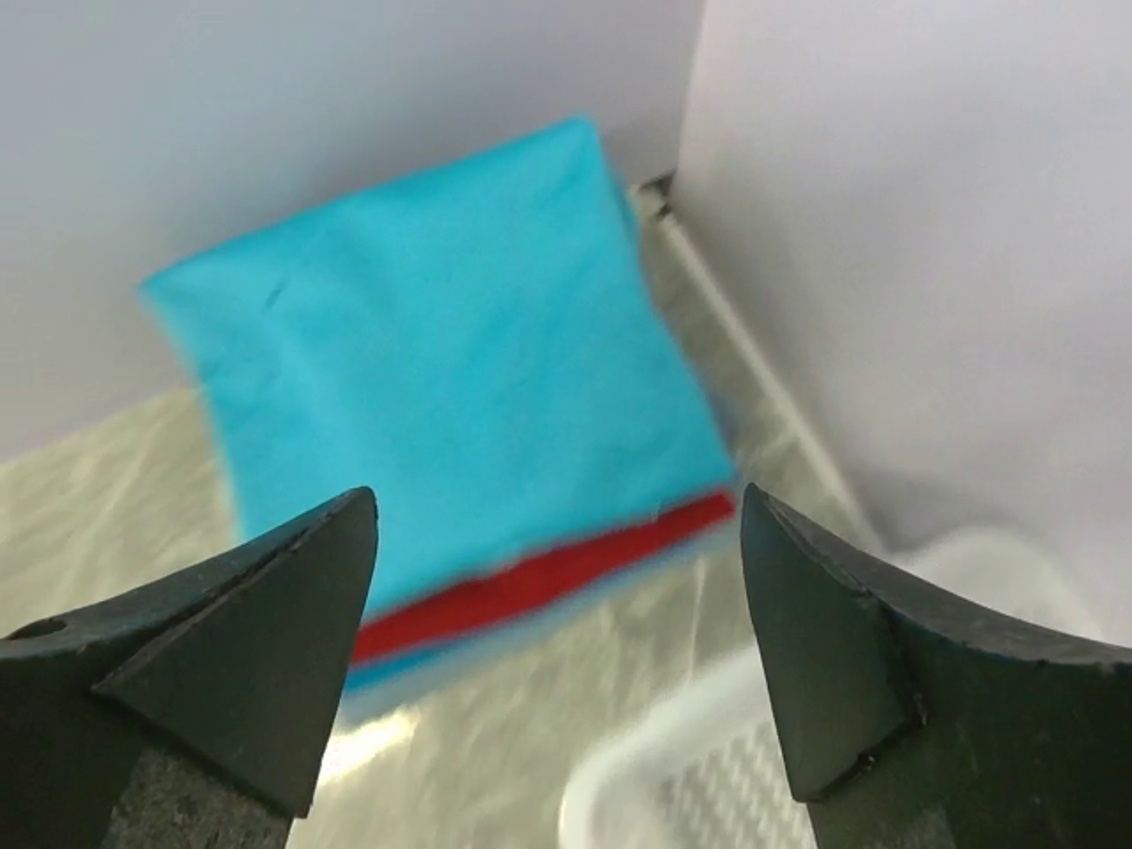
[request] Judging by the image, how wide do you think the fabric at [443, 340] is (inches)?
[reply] 8.8 inches
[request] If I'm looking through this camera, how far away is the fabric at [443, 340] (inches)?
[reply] 13.1 inches
